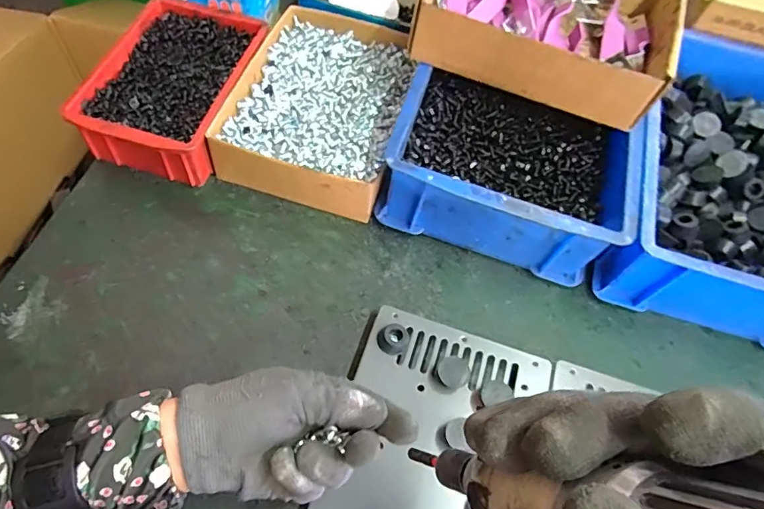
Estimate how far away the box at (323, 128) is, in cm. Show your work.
Opposite edges: (339, 15), (283, 200)
Actual size ≈ 19.8 cm
Size in pixels = √((339 - 283)² + (200 - 15)²) = 193 px
Focal length ≈ 480 px
Depth = focal length × actual size / size in pixels = 480 × 19.8 / 193 = 49.2 cm
